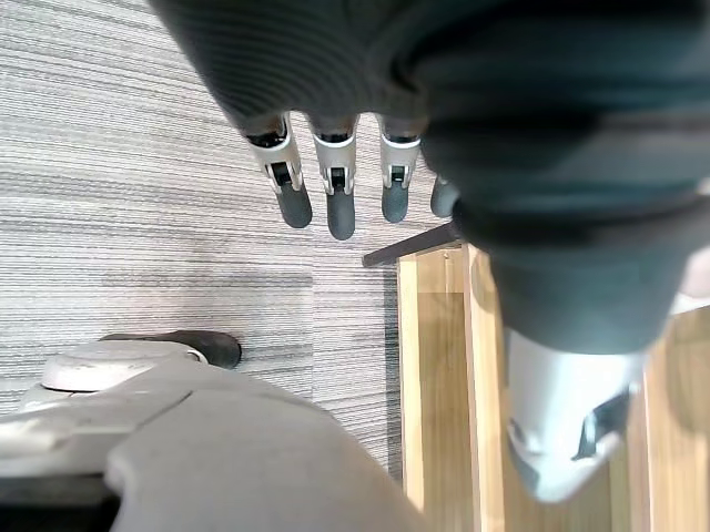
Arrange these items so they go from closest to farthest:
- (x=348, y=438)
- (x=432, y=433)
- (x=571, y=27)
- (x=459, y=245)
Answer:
1. (x=571, y=27)
2. (x=348, y=438)
3. (x=459, y=245)
4. (x=432, y=433)

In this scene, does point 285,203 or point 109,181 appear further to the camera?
point 109,181

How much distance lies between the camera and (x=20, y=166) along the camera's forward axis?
0.426 meters

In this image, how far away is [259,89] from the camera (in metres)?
0.073

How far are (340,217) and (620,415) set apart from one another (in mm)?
136

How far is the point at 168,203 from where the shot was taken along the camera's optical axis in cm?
49.0

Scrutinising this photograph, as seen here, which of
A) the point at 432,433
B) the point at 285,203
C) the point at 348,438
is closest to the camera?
the point at 348,438

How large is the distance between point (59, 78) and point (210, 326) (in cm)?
39.3

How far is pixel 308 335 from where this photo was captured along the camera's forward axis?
561 mm

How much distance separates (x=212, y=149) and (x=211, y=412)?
1.716 feet

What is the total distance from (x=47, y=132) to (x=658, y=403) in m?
0.709

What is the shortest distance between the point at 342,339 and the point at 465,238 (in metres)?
0.540

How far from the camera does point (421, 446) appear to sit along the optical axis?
51.9 cm

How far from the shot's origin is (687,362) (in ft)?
0.735

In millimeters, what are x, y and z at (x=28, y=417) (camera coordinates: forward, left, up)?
(85, 88, -37)

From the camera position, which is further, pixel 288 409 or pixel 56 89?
pixel 56 89

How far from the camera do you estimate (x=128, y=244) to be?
0.468 m

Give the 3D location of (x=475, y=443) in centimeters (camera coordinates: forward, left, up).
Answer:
(36.8, -12.1, -18.7)

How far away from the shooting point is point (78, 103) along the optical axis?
1.487ft

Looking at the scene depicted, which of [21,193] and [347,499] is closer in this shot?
[347,499]

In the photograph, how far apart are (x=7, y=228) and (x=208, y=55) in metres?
0.550

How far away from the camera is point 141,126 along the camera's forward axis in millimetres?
481

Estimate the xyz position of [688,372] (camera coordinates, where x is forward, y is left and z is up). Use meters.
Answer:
(0.224, -0.218, -0.067)
